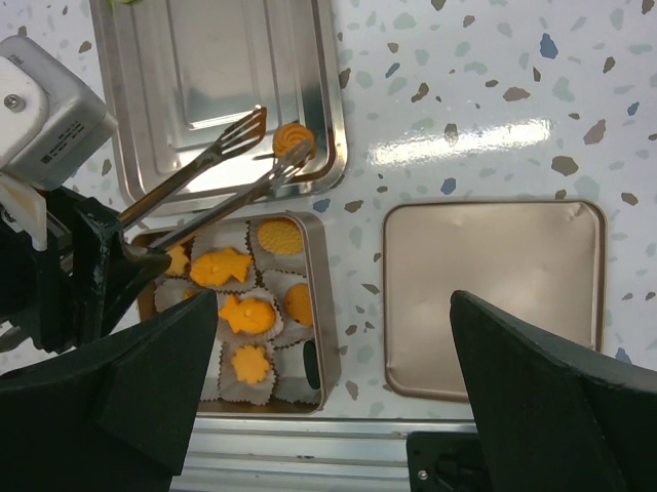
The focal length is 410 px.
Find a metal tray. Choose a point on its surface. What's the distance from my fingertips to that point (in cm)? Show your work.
Where the fingertips would meet: at (332, 301), depth: about 14.9 cm
Metal tray: at (530, 256), depth: about 35.4 cm
Ahead = object depth - fingertip depth = 35.4 - 14.9 = 20.5 cm
Right of the fingertips: about 17.2 cm
Down from the fingertips: about -1.4 cm
Total distance = sqrt(ahead^2 + right^2 + down^2) = sqrt(20.5^2 + 17.2^2 + (-1.4)^2) = 26.8 cm
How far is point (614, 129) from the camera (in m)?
0.328
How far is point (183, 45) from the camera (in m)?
0.417
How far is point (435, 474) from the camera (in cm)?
38.7
